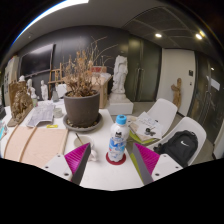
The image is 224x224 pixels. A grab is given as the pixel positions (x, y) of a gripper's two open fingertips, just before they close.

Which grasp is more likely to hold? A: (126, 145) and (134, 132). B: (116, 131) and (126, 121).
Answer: B

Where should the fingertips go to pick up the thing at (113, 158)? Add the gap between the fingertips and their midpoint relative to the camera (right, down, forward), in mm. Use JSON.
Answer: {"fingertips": [[108, 125], [131, 125]], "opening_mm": 74, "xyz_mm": [24, 43, 266]}

